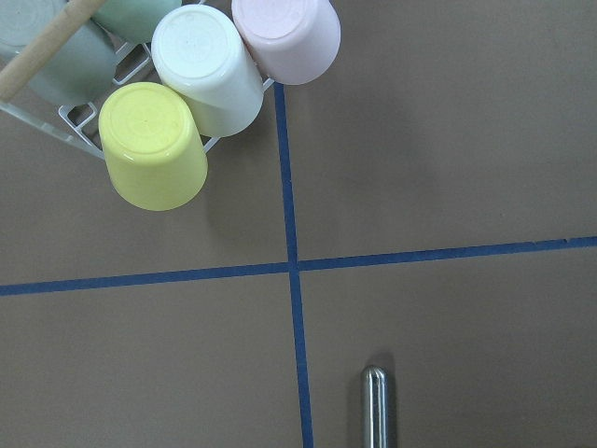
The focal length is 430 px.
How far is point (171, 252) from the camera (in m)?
0.420
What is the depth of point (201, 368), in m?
0.412
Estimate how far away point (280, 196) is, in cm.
42.3
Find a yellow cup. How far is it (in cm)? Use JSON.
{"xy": [156, 161], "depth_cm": 27.3}
